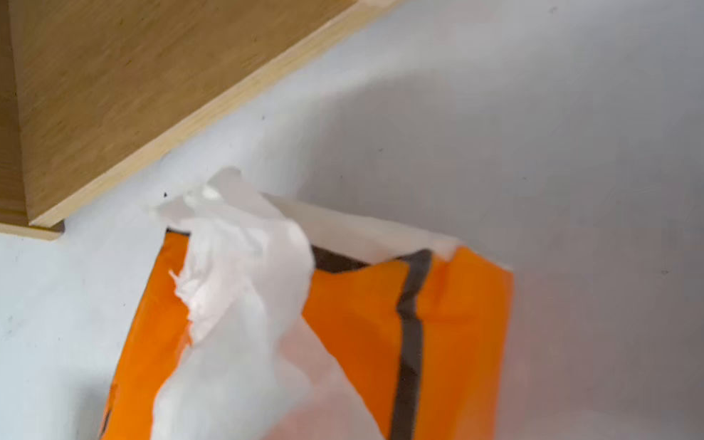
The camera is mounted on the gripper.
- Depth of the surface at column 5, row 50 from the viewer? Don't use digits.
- Two hundred seventy millimetres.
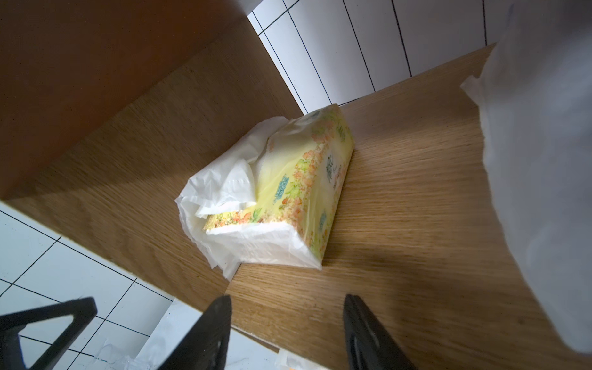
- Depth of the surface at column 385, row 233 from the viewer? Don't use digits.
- One hundred forty millimetres.
